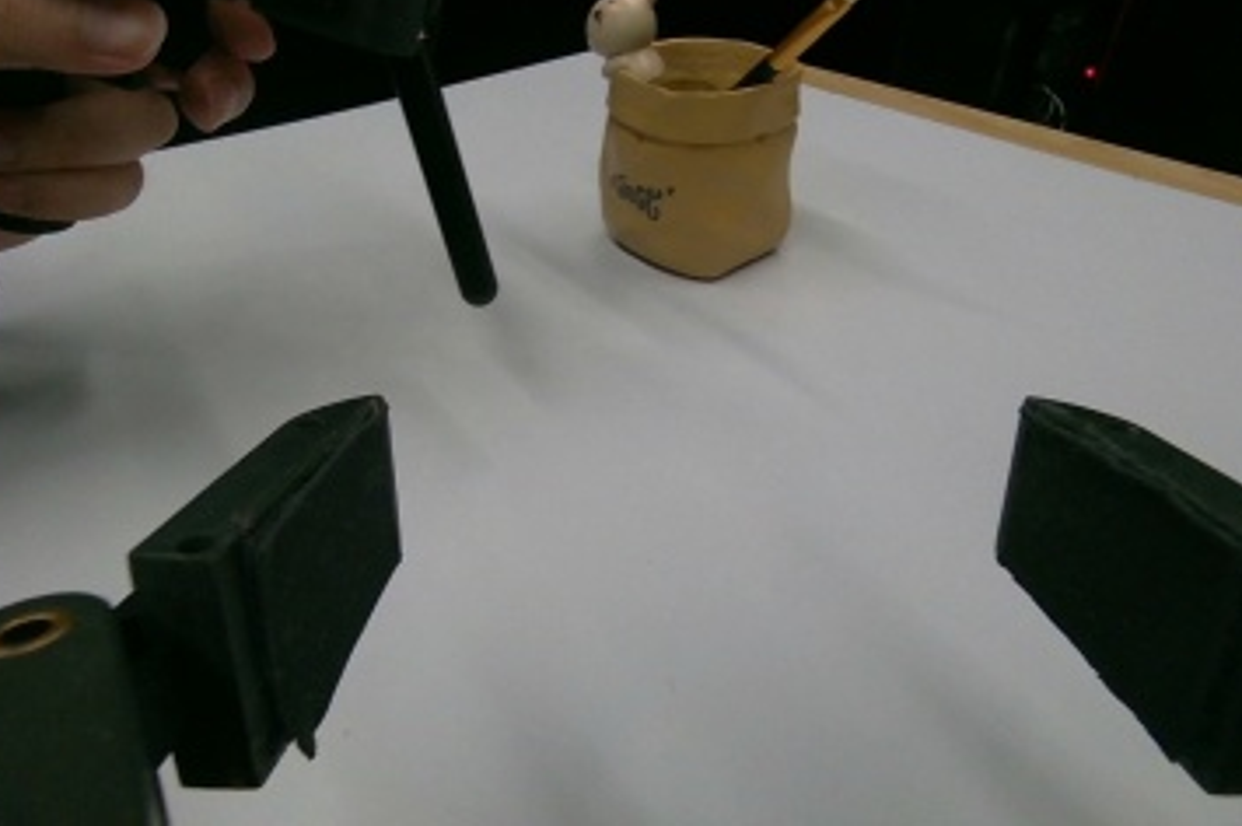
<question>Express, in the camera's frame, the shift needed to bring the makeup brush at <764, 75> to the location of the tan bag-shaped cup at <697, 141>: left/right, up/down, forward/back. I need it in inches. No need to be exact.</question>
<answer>1 in to the left, then 1 in down, then 0 in forward</answer>
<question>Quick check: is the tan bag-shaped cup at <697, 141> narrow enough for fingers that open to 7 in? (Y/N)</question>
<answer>Y</answer>
